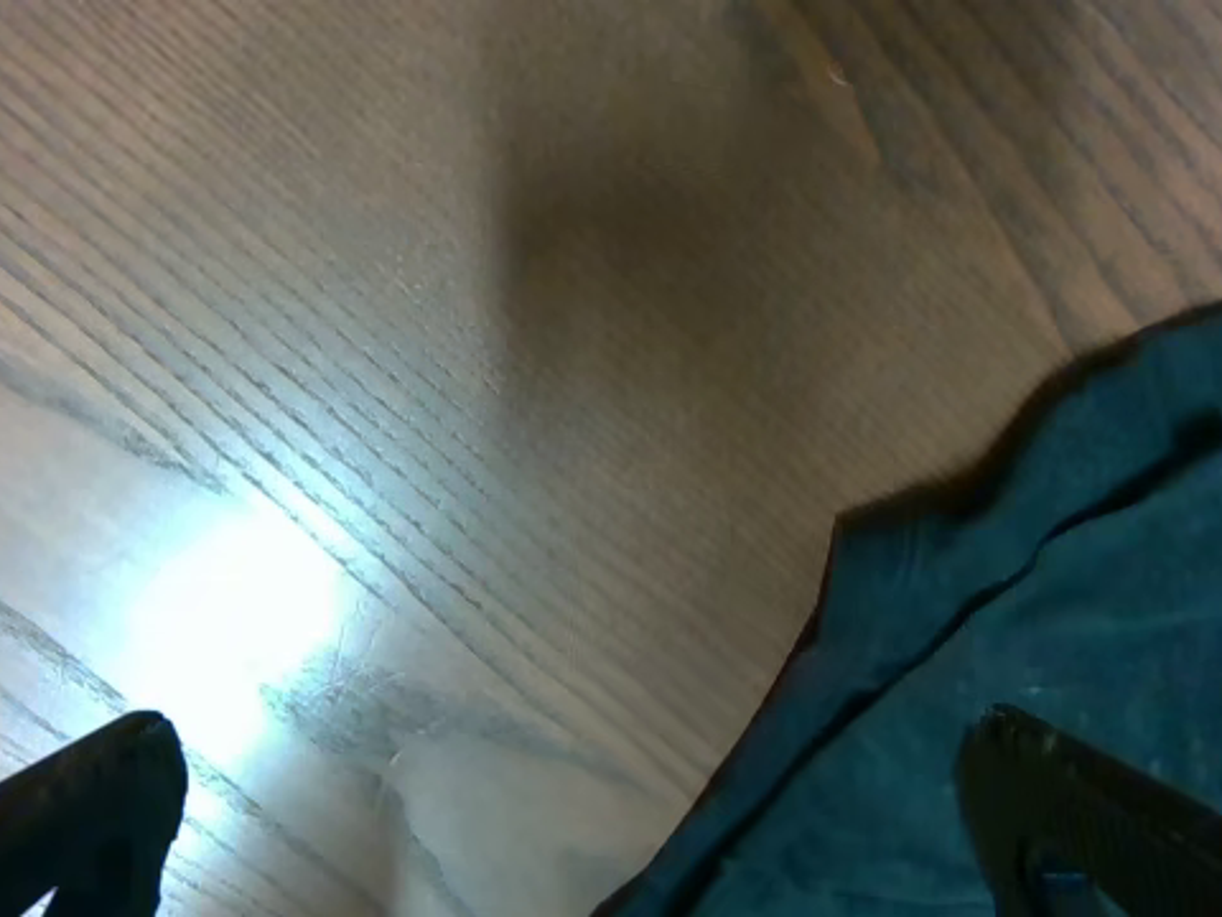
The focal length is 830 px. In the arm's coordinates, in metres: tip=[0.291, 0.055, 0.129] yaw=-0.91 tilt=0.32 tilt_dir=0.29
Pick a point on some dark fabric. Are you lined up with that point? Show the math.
Dark fabric: pixel (1141, 597)
Where the gripper would land: (512, 499)
Error right in the picture ~ 0.195 m
Error up in the picture ~ -0.034 m
Picture right, in the arm's axes = (cos(yaw), sin(yaw)) = (cos(-0.91), sin(-0.91)) = (0.614, -0.790)
Picture up, in the arm's axes = (-sin(yaw), cos(yaw)) = (0.790, 0.614)
Move = error right * picture right + error up * picture up = 0.195 * (0.614, -0.790) + (-0.034) * (0.790, 0.614) = (0.093, -0.175) m
New position = tip + move = (0.291, 0.055) + (0.093, -0.175) = (0.384, -0.120) m
Length of the move = sqrt(0.093**2 + (-0.175)**2) = 0.198 m
Lined up (within 0.02 m)? 0.198 >= 0.02, so no
